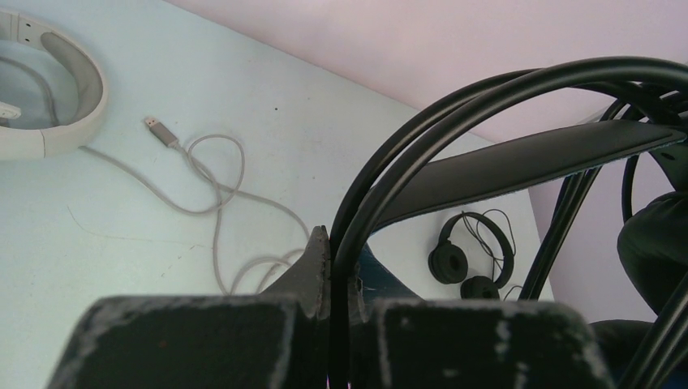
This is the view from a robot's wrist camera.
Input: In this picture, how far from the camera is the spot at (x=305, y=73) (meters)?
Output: About 0.653 m
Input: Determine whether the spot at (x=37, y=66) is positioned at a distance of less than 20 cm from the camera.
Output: No
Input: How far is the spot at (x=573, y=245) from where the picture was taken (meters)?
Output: About 0.783 m
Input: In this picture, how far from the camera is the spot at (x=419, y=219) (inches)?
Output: About 25.6 in
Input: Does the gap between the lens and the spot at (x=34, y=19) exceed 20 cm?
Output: Yes
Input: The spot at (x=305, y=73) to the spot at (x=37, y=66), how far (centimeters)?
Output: About 38.6 cm
